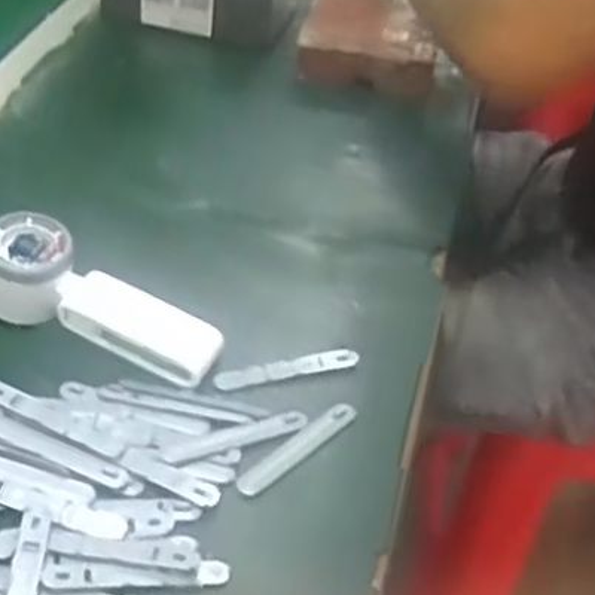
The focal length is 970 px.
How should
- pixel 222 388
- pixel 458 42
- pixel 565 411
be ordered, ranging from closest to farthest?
pixel 222 388 → pixel 458 42 → pixel 565 411

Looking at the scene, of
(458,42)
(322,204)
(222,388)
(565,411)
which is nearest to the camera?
(222,388)

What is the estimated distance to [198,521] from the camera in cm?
52.7

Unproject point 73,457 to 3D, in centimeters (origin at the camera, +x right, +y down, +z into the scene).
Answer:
(-12.6, 9.0, 54.2)

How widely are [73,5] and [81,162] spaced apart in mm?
236

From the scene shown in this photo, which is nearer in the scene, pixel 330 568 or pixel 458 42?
pixel 330 568

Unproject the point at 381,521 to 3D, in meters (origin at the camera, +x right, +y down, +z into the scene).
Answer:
(0.046, 0.124, 0.552)

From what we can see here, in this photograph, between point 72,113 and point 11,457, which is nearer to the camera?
point 11,457

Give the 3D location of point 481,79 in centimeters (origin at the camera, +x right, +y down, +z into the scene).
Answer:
(16.4, -19.6, 88.0)

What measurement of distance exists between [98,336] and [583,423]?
52.1 cm

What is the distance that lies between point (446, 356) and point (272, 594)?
0.443m

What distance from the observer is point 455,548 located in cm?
117.2

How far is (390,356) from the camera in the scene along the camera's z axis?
2.123 ft

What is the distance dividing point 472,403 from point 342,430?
340 mm

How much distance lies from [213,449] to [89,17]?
54.8 cm

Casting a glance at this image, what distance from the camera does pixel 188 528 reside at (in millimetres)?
523

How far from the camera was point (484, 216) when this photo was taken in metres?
1.106

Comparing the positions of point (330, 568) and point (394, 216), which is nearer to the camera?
point (330, 568)

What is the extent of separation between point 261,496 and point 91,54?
0.546 metres

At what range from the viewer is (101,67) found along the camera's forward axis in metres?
0.924

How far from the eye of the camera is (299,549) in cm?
53.3

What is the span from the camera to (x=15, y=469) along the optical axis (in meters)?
0.529

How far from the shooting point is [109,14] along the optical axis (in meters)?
0.962
